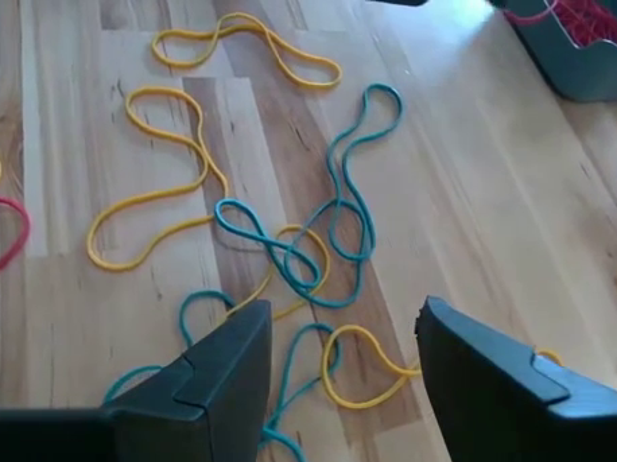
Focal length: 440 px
(1) Should the end effector go left or right so it's aligned with the teal basket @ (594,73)?
Solution: right
(2) With 5 inches more along my pointing direction, would I still be short of the teal basket?
Solution: yes
(3) To aim at the teal basket, must I shift up or down in what my camera sees?
Solution: up
